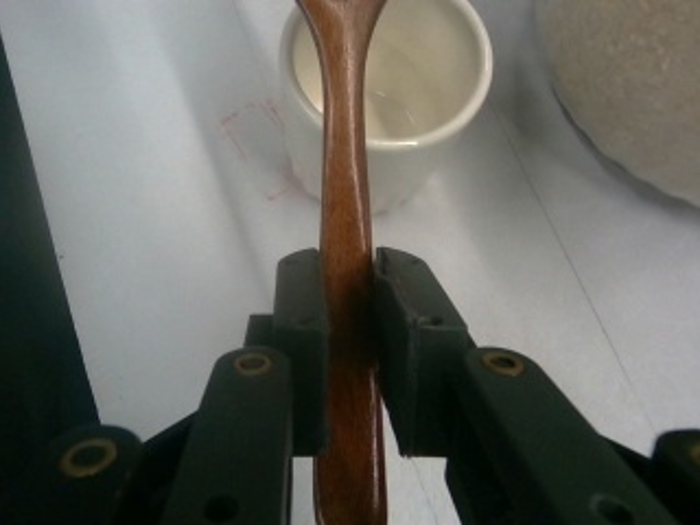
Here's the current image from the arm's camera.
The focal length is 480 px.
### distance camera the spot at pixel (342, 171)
4.0 inches

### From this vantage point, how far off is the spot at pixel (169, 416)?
7.0 inches

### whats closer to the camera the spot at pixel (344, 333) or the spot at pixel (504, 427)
the spot at pixel (504, 427)

